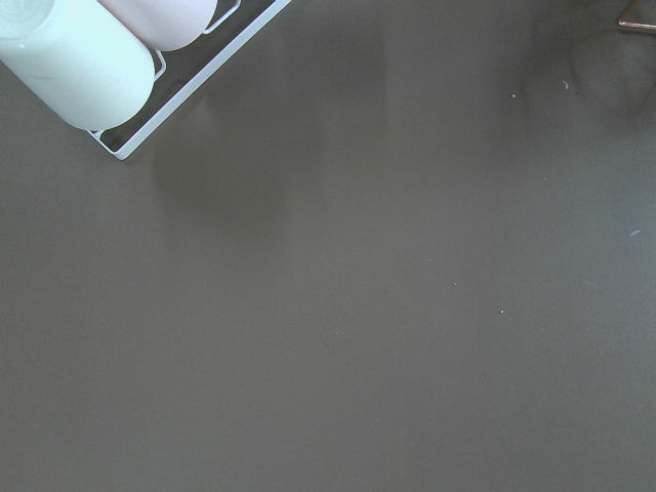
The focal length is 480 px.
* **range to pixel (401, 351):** 36.9 centimeters
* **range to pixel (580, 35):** 41.1 centimeters
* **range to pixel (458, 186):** 39.1 centimeters
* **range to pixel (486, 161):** 39.4 centimeters
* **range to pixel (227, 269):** 38.4 centimeters
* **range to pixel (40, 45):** 25.9 centimeters
